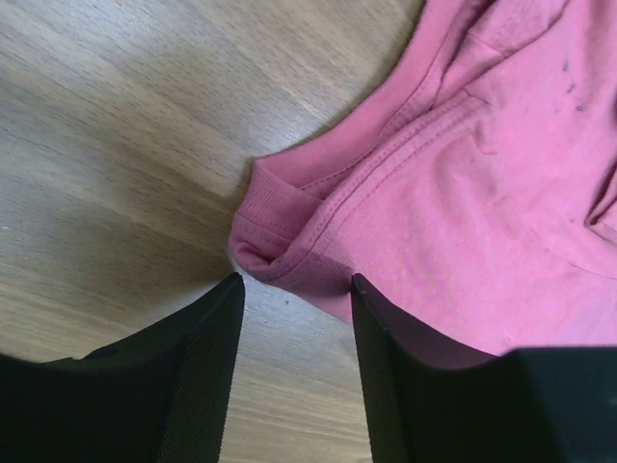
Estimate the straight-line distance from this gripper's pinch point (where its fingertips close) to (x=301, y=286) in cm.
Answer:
0.8

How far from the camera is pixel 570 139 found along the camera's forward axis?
194 millimetres

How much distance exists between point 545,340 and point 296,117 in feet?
0.731

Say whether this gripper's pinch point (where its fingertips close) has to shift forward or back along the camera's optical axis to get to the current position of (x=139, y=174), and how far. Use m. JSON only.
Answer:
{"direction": "back", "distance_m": 0.021}

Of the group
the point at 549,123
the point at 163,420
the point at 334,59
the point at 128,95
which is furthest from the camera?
the point at 549,123

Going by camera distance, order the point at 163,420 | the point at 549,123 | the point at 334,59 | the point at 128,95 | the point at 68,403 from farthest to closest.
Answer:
the point at 549,123
the point at 334,59
the point at 128,95
the point at 163,420
the point at 68,403

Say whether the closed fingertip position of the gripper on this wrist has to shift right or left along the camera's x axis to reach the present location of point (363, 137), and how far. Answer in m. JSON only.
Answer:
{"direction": "right", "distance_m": 0.027}

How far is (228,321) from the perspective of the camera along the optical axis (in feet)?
0.440

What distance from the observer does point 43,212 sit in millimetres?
122

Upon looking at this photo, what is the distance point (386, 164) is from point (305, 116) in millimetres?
37

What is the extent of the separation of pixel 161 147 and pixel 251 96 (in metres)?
0.036

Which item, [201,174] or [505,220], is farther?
[505,220]

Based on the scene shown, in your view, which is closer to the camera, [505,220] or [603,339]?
[505,220]

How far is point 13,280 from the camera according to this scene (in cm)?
12.5

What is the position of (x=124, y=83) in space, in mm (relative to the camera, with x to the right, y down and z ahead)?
(-59, -49, 118)

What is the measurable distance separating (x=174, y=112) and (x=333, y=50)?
2.45 inches

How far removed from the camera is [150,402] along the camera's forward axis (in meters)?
0.073

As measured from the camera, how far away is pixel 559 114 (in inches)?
7.27

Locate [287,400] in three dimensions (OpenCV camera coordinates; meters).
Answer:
(-0.012, 0.084, 0.193)

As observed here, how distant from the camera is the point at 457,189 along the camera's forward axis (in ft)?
0.562

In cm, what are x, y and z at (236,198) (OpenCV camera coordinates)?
(-2.9, -1.5, 14.5)

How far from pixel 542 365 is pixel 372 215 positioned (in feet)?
0.405

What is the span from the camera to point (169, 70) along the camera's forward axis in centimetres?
12.2

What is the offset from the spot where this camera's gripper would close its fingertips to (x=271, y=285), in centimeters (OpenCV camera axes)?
(-1.0, 0.3, 0.0)

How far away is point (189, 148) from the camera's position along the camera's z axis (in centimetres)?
13.2

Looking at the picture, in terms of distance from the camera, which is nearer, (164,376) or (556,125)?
(164,376)

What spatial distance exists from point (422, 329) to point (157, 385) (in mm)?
61
